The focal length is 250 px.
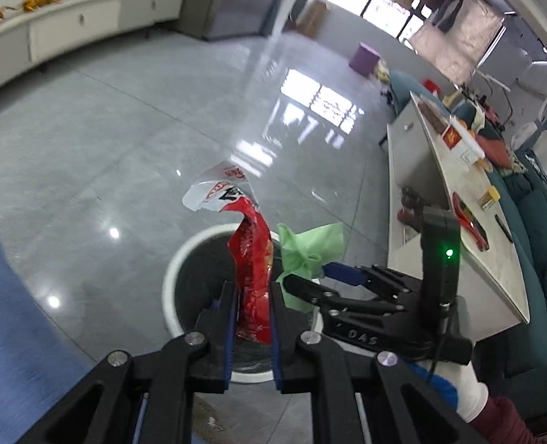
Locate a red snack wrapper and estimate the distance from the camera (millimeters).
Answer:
[253, 263], 114 millimeters

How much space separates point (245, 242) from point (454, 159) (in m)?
0.900

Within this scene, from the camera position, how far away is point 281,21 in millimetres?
2111

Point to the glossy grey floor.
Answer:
(157, 111)

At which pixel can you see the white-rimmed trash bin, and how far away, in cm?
(177,259), 34.0 cm

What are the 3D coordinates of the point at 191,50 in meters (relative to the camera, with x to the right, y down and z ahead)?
(-0.530, -1.172, 1.362)

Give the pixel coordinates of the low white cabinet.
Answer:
(50, 33)

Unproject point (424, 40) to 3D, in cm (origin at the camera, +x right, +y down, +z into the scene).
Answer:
(229.3, -262.7, 248.2)

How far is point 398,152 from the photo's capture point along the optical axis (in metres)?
1.083

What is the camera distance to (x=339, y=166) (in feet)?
3.746

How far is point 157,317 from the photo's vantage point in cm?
50.6

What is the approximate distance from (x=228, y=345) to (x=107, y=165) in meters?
0.810

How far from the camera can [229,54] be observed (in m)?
1.509

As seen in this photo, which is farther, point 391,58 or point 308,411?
point 391,58

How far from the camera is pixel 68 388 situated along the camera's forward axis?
12.51 inches

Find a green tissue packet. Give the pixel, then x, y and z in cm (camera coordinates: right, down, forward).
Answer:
[306,249], at (3.0, 2.4, 22.3)

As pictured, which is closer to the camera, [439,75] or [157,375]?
[157,375]

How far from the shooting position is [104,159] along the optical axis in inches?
26.41

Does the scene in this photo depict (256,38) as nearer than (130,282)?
No

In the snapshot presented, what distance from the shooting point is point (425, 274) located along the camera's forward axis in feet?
0.485

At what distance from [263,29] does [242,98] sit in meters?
1.608

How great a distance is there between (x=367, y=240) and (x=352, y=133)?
2.617 ft
